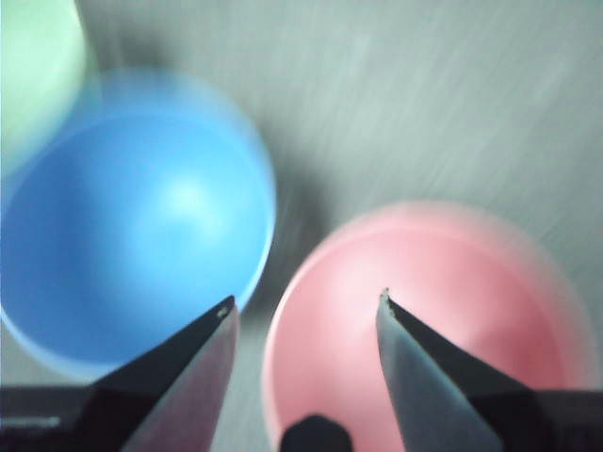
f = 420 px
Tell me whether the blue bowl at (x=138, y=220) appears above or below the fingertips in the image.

Above.

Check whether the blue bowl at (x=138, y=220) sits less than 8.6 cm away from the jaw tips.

No.

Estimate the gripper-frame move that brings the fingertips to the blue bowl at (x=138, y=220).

10.9 cm left, 2.4 cm down, 14.1 cm forward.

